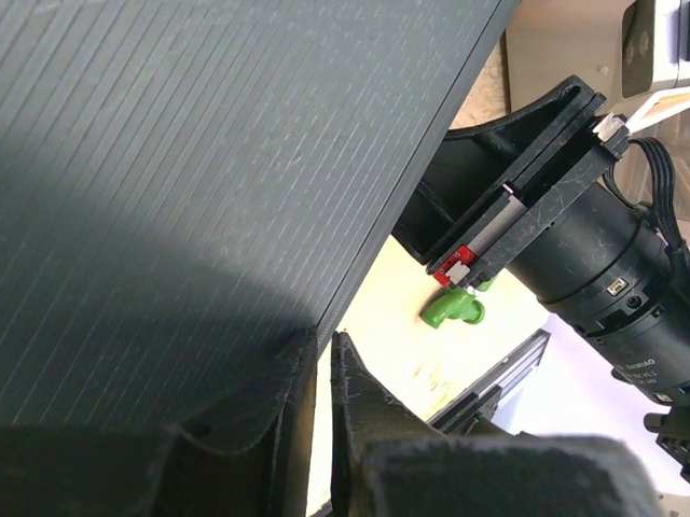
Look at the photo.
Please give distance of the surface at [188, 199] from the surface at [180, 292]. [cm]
~2.2 centimeters
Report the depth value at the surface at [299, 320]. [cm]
~14.4 centimeters
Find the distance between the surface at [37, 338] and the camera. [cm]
~8.8 centimeters
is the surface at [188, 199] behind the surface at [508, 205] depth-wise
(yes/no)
no
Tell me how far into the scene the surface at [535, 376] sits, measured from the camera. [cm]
~91.5 centimeters
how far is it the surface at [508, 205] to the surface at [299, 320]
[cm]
~10.2 centimeters
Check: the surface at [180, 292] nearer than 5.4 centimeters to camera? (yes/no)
no
